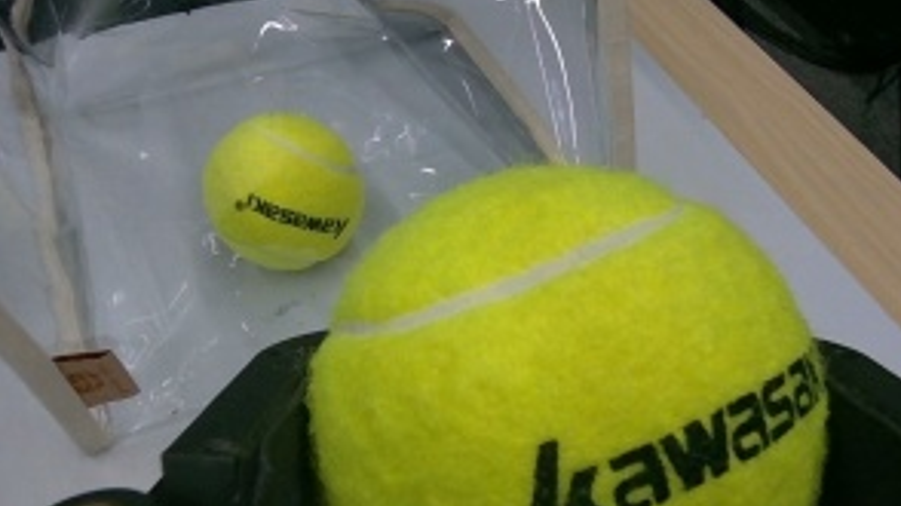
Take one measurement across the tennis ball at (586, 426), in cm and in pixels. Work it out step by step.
Physical span ~ 6.1 cm
Edges: (312, 408), (822, 442)
Span in pixels = sqrt((822 - 312)**2 + (442 - 408)**2) = 511 px
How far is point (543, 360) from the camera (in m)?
0.07
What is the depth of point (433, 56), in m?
0.40
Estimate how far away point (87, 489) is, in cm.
25.3
